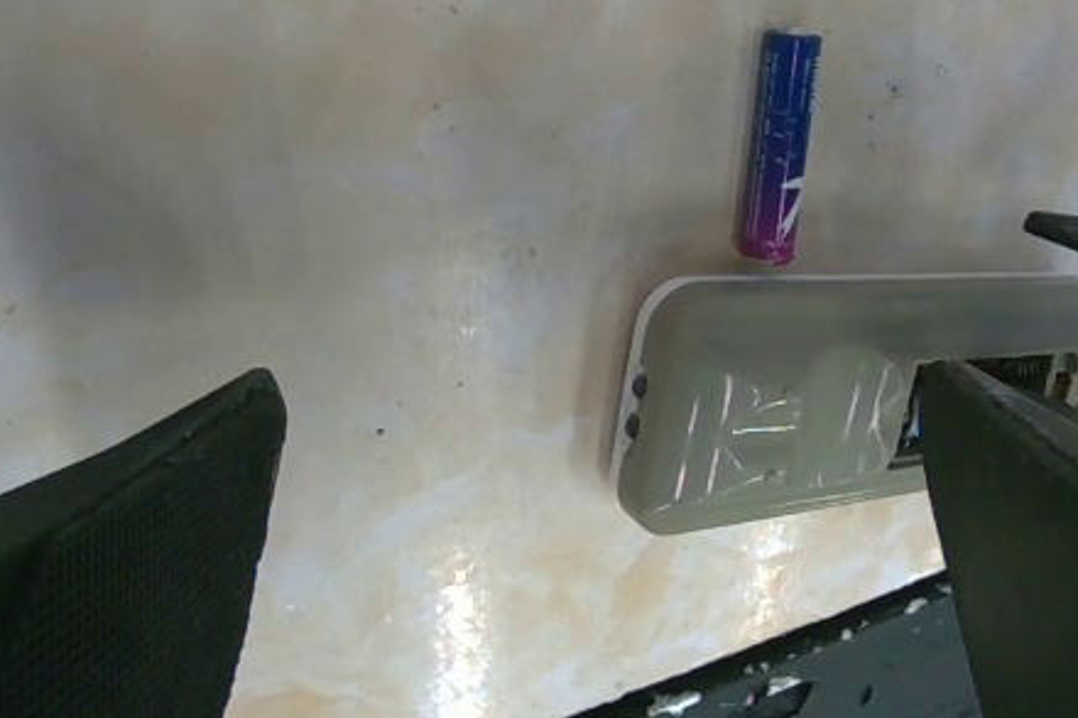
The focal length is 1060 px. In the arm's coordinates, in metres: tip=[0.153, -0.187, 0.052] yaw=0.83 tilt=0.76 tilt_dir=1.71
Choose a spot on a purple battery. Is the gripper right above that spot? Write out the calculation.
Purple battery: at (787, 67)
Going straight down, the gripper lands at: (482, 303)
Offset right in the picture ≈ 0.056 m
Offset up in the picture ≈ 0.038 m
Picture right, in the arm's axes = (cos(yaw), sin(yaw)) = (cos(0.83), sin(0.83)) = (0.675, 0.738)
Picture up, in the arm's axes = (-sin(yaw), cos(yaw)) = (-0.738, 0.675)
Move = offset right × picture right + offset up × picture up = 0.056 × (0.675, 0.738) + 0.038 × (-0.738, 0.675) = (0.010, 0.067) m
Target = tip + move = (0.153, -0.187) + (0.010, 0.067) = (0.163, -0.120) m
Length of the move = √(0.010² + 0.067²) = 0.068 m
Lined up (within 0.02 m)? 0.068 ≥ 0.02, so no
